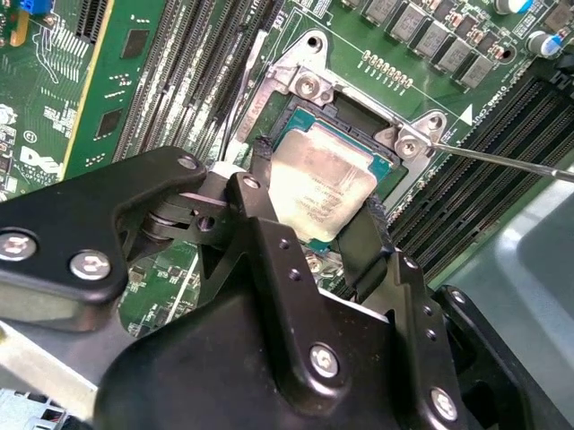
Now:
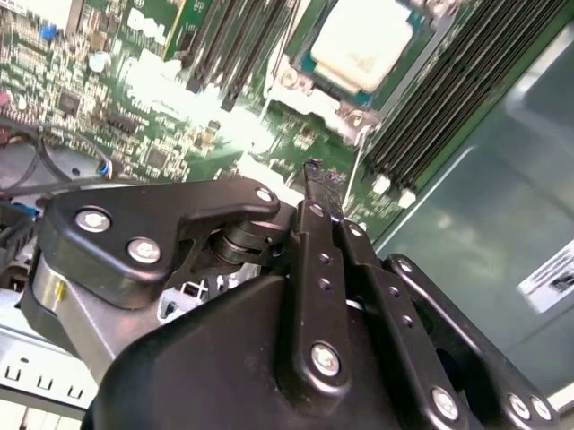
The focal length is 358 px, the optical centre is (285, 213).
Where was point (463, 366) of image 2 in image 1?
on the gripper
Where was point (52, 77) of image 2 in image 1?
out of view
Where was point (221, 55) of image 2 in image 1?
hidden
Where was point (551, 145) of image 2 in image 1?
[549, 346]
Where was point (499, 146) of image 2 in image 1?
[485, 310]
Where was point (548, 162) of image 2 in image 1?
[545, 373]
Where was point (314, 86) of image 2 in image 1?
hidden
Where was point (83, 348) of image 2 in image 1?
on the gripper
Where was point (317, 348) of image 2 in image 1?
on the gripper
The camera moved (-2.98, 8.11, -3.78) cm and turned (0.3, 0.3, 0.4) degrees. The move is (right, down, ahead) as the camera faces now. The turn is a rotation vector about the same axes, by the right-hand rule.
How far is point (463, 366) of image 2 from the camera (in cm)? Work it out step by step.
Match in image 1: it moves with the camera, so can't triangulate
Depth ≈ 9.6 cm
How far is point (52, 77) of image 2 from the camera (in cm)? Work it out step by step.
Match in image 1: out of view, so can't triangulate
Depth ≈ 20.3 cm
